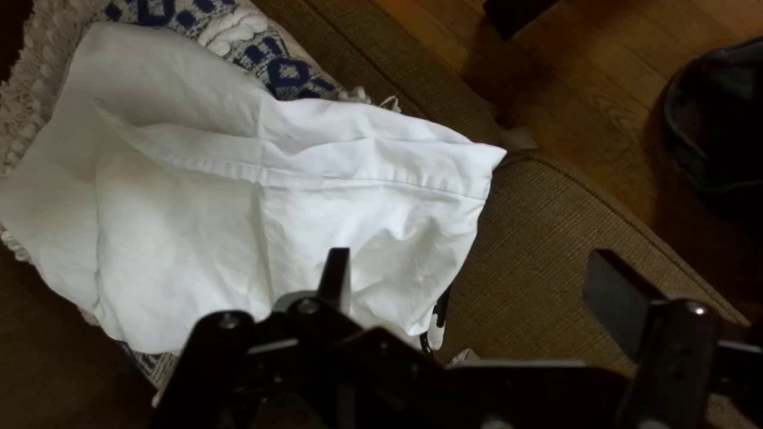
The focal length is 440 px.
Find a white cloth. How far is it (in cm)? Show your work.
Location: (197, 238)
Endpoints: (29, 148), (444, 291)
Size in the image = √((444 − 29)² + (291 − 148)²) = 439 px
Real size ≈ 33.4 cm
Distance = focal length × real size / size in the image = 440 × 33.4 / 439 = 33.5 cm
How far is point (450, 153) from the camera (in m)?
0.287
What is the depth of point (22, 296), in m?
0.641
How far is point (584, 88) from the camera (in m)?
0.787
